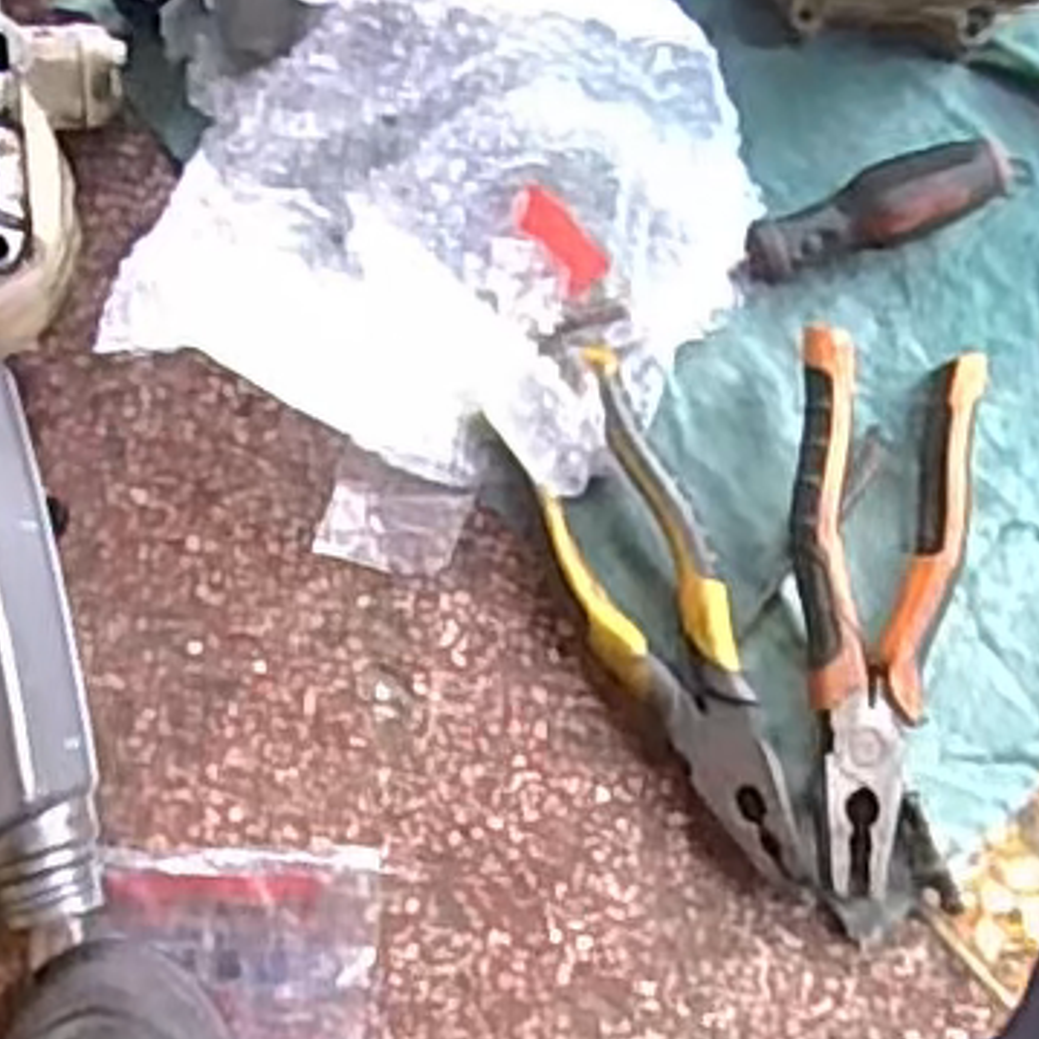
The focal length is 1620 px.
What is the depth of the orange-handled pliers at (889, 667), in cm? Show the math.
Edges: (935, 370), (878, 900)
Actual size across the line of sight ~ 19.0 cm
Size in the image = sqrt((935 - 878)**2 + (900 - 370)**2) = 533 px
Depth = focal length * actual size / size in the image = 1620 * 19.0 / 533 = 57.7 cm
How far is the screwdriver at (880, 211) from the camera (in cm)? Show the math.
Edges: (744, 253), (1017, 163)
Actual size across the line of sight ~ 10.6 cm
Size in the image = sqrt((1017 - 744)**2 + (253 - 163)**2) = 287 px
Depth = focal length * actual size / size in the image = 1620 * 10.6 / 287 = 59.8 cm
